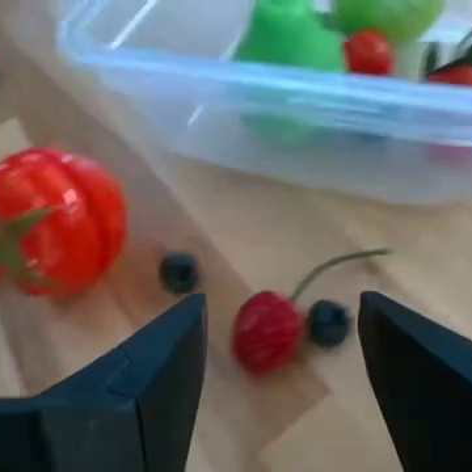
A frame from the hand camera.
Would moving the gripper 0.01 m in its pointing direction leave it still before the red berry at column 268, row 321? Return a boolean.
true
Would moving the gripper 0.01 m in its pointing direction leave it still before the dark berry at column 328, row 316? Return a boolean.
true
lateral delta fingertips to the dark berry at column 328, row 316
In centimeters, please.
right 1.6
